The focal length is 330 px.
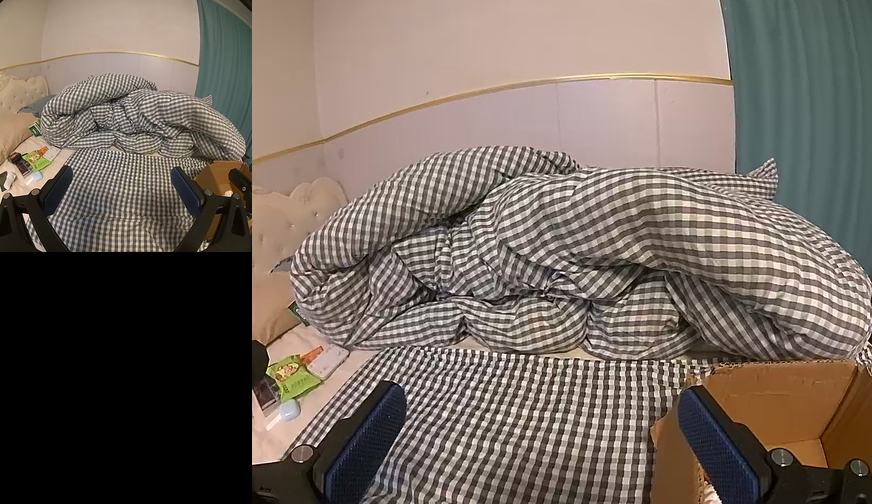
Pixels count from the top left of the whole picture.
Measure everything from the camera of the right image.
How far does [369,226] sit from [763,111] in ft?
4.942

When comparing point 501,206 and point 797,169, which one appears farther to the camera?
point 797,169

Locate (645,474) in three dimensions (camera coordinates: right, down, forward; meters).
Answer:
(0.111, 0.280, 0.340)

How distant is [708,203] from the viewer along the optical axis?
0.404 metres

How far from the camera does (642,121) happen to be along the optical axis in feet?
4.070

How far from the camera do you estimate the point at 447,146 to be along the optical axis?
1.402 meters

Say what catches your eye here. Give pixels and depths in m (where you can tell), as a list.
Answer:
- snack packet (292, 375): 0.485 m
- cardboard box (862, 454)
- teal curtain (852, 147)

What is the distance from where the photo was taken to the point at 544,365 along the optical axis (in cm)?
56.7

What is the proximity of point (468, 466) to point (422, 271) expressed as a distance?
1.341ft

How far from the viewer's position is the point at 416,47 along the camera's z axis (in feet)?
4.024

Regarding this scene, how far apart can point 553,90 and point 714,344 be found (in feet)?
3.827

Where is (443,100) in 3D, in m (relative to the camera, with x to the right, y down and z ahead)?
(-0.522, -0.707, 1.315)

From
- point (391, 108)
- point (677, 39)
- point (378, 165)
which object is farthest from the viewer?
point (378, 165)

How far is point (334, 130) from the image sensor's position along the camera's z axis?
1.435 meters

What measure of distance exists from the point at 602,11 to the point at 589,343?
126.8 cm

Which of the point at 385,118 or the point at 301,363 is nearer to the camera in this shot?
the point at 301,363

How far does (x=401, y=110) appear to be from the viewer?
53.43 inches

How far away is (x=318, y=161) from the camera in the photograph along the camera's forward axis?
144.0 cm
